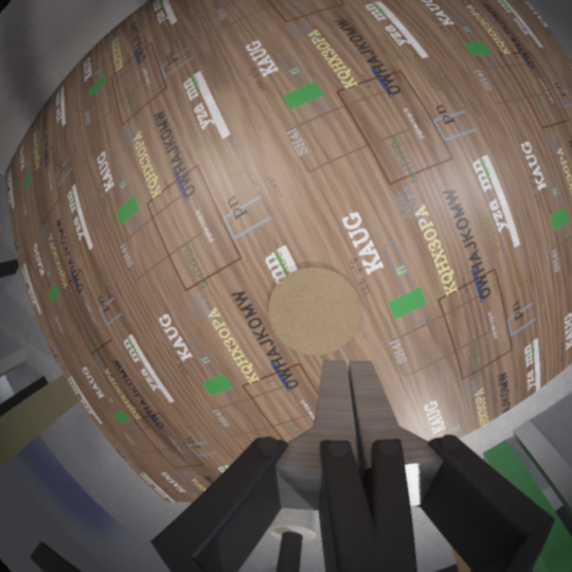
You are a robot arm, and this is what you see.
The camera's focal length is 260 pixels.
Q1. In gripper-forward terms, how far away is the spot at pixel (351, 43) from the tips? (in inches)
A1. ~6.7 inches.

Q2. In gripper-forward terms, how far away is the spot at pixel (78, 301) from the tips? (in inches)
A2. ~6.8 inches.

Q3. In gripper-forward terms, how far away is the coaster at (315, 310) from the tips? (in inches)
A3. ~6.4 inches.

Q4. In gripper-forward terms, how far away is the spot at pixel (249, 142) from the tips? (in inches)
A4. ~6.7 inches.

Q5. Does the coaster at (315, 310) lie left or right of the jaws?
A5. Left.

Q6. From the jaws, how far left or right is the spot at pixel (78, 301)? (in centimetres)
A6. Left by 38.1 centimetres.

